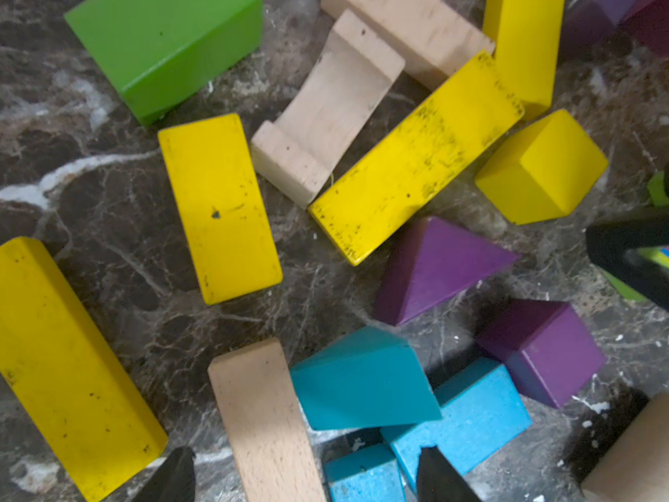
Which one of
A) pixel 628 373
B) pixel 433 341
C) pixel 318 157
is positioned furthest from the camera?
pixel 628 373

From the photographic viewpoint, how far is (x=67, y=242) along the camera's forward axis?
0.433 feet

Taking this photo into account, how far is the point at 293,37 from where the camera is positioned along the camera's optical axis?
0.159 meters

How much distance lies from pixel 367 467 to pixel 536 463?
0.091 meters

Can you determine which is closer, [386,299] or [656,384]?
[386,299]

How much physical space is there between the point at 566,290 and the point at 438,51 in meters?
0.123

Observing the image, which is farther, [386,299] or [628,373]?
[628,373]

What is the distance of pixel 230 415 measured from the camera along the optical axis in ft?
0.423

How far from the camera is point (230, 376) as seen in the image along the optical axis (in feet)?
0.426

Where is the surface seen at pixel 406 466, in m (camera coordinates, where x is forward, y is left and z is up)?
(0.145, -0.029, -0.083)

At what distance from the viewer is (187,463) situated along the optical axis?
84mm

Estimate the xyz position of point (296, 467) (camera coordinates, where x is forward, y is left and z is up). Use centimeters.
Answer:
(13.4, 1.5, -7.9)

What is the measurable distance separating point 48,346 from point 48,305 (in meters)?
0.013

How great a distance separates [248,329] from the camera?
0.147 meters

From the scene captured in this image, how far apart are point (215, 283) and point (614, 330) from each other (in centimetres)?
19.6

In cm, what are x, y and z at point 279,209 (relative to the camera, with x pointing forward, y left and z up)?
(15.3, 2.5, 1.7)

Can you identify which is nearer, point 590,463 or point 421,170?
point 421,170

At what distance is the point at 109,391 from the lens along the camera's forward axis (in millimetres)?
119

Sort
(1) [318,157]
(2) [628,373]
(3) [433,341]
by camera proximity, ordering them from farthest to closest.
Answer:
1. (2) [628,373]
2. (3) [433,341]
3. (1) [318,157]

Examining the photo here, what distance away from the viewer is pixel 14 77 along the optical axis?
13.1 centimetres

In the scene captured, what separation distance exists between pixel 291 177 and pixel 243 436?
0.092 metres

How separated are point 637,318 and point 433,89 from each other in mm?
150

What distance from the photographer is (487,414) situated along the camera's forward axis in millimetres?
154
